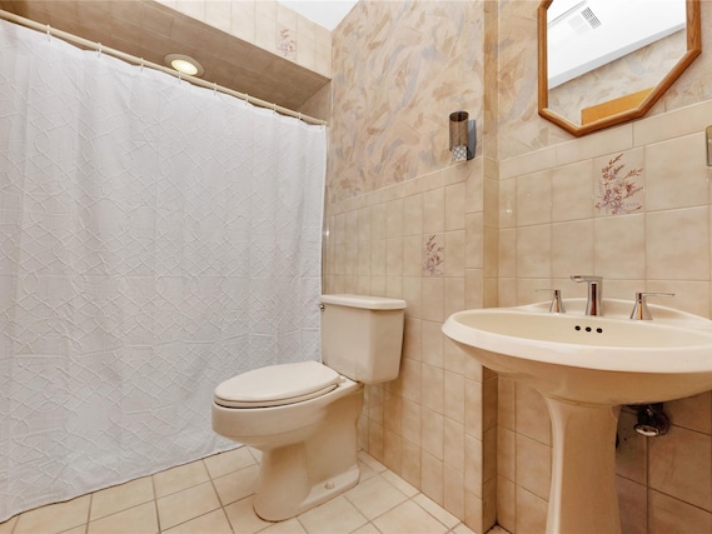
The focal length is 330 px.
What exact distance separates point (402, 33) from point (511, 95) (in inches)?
23.7

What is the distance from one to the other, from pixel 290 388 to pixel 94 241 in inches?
36.0

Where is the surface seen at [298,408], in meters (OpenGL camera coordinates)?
(-0.18, -0.45, -1.06)

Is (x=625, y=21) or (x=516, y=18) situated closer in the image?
(x=625, y=21)

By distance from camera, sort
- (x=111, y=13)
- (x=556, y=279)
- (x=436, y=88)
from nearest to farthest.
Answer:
(x=556, y=279)
(x=436, y=88)
(x=111, y=13)

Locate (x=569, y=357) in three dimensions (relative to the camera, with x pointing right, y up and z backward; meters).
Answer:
(0.31, -0.13, -0.46)

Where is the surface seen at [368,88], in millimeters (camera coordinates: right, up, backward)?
(64, 850, -1555)

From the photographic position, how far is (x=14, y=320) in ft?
3.77

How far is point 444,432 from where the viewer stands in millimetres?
1131

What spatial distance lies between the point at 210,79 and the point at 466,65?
4.88 feet

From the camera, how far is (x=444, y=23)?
46.4 inches

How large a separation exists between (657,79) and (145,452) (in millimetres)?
2069

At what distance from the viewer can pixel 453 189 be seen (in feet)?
3.70

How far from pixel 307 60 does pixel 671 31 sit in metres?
1.52

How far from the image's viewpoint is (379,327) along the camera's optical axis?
1.22 metres

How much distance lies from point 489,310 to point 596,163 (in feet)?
1.64

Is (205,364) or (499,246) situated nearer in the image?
(499,246)

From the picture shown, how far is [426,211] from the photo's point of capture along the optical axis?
1.23 metres

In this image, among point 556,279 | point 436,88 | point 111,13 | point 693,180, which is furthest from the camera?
point 111,13

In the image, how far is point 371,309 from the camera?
1.21 meters

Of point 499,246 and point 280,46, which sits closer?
point 499,246

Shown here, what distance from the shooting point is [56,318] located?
1.21 m

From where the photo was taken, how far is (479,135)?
105 centimetres
